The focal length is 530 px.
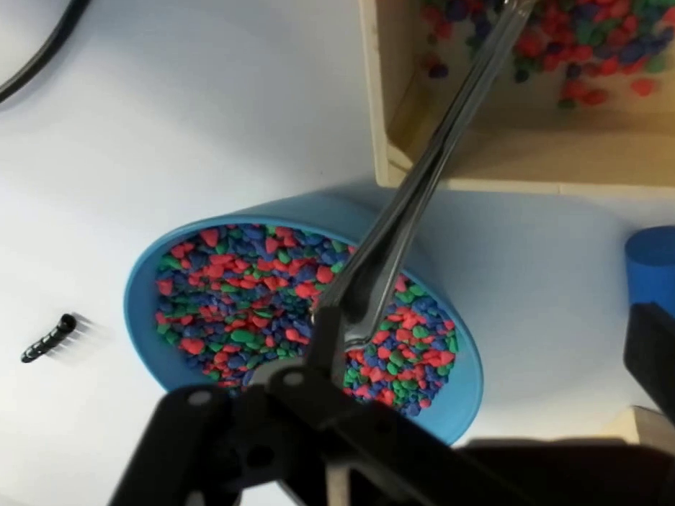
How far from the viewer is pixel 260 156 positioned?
0.27 metres

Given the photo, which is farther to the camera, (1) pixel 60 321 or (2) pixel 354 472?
(1) pixel 60 321

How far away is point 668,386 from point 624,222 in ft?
0.43

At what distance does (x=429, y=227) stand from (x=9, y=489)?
0.65 metres

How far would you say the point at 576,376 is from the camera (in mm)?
309

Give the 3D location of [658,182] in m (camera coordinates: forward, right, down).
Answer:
(0.164, 0.105, -0.023)

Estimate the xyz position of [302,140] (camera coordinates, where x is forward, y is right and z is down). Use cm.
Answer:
(25.8, -1.7, -5.4)

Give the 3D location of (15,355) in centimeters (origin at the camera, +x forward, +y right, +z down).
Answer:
(45.2, -25.7, 8.3)

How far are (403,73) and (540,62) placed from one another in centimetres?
5.6

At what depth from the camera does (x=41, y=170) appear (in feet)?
1.03

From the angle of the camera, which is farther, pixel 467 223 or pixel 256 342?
pixel 256 342

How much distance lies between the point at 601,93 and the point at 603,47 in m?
0.02

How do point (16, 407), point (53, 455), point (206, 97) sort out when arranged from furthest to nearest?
point (53, 455)
point (16, 407)
point (206, 97)

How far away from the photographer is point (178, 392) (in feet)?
0.36

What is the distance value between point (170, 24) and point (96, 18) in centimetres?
3.5

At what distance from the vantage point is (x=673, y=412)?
0.13 m

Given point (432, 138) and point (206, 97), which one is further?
point (206, 97)

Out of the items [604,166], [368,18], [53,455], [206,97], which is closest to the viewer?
[368,18]

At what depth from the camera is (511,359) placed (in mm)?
315

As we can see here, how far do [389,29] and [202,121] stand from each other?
0.12 meters

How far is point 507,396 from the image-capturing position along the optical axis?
0.34 meters

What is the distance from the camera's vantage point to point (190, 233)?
24.2 centimetres

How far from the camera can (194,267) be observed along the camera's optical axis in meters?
0.25
